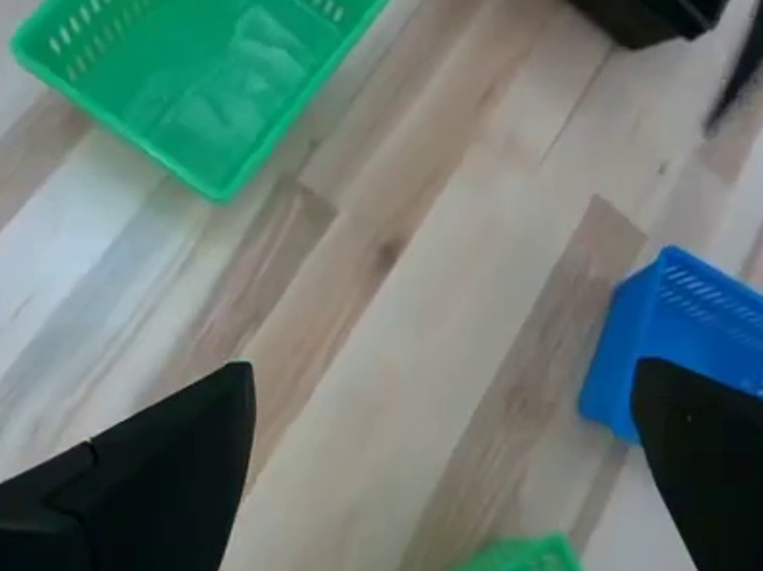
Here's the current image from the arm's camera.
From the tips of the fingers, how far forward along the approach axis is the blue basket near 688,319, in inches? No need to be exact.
12 in
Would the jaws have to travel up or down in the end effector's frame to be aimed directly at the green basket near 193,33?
up
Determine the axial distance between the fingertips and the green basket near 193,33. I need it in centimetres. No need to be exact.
28 cm
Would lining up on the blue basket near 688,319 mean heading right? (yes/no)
yes
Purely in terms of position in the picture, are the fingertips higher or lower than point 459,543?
higher
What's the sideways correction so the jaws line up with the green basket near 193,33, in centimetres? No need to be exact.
left 12 cm
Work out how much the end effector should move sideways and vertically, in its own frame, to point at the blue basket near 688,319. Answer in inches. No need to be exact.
right 8 in; down 4 in
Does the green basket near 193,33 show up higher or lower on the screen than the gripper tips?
higher
